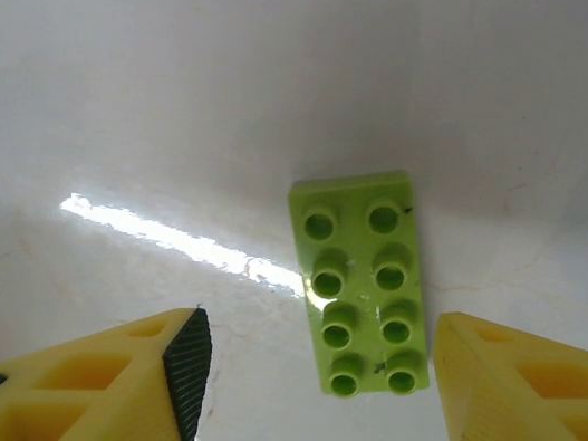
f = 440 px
<question>What's the lateral misalignment of the flat lime green lego brick relative to the jaws, in cm? Format: JSON Use signs: + is left.</question>
<answer>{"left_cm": -1.0}</answer>
<question>how much further does the gripper need to advance to be level with the flat lime green lego brick
[cm] Format: JSON</question>
<answer>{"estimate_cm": 2.2}</answer>
